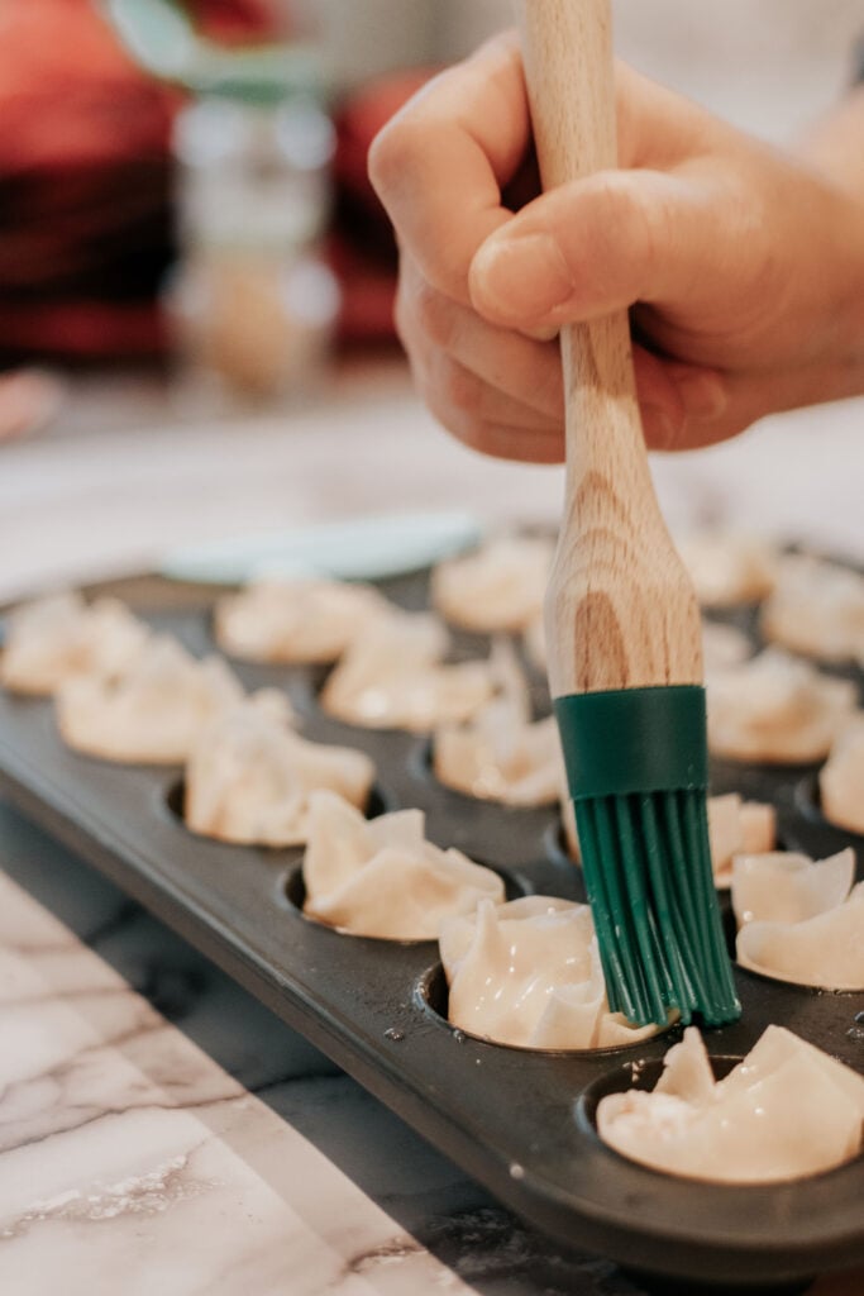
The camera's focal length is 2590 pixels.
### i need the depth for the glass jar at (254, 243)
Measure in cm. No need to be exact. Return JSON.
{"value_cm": 116}

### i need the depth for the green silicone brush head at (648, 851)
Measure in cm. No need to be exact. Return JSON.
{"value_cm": 55}

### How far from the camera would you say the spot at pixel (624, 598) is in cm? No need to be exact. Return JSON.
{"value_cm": 55}

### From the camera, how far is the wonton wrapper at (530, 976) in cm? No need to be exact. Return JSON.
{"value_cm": 58}

